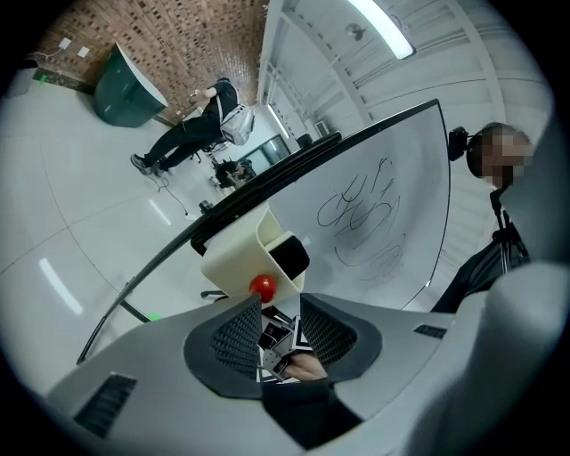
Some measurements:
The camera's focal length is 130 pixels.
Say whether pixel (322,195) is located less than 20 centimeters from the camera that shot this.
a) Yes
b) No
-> b
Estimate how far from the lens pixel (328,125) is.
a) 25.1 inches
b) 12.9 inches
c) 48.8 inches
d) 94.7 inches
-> d
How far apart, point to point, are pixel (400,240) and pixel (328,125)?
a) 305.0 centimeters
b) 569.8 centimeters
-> a
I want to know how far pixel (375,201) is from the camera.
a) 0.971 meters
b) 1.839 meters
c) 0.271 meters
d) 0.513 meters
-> c
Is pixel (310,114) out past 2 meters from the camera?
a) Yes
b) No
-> a
